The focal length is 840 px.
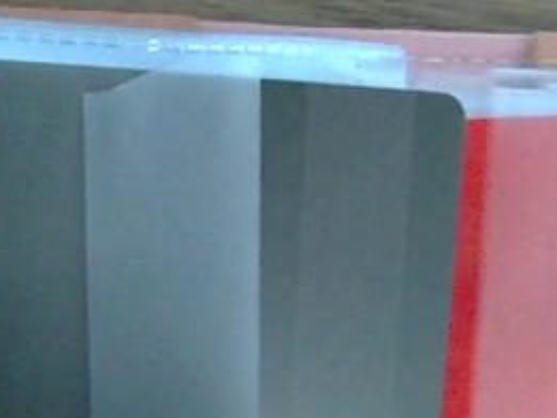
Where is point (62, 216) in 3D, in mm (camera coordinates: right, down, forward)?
(-22, 1, 83)

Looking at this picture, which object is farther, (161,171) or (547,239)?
(547,239)

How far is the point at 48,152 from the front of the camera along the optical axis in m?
0.08

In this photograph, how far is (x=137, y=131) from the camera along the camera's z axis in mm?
85

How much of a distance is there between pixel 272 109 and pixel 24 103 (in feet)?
0.08

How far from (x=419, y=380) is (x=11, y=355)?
47 millimetres

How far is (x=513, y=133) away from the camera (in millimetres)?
106

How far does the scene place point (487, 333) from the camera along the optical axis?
0.10m

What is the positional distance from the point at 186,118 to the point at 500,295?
0.04 meters

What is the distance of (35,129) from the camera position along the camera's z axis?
0.270ft

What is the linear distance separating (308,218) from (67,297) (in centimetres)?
2.7

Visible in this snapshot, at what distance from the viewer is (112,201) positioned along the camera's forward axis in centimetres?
8.4

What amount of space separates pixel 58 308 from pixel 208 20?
1.81 inches

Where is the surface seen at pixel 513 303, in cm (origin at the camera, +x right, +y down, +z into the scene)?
(2.8, 1.2, 10.5)

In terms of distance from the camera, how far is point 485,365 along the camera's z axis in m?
0.10

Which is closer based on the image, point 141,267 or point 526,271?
point 141,267

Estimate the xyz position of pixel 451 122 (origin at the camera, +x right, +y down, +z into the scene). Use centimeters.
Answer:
(1.9, -1.0, 10.1)

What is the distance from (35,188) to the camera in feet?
0.27

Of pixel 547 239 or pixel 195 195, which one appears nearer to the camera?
pixel 195 195

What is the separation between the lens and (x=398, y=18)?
4.56 inches

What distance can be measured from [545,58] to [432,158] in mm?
30
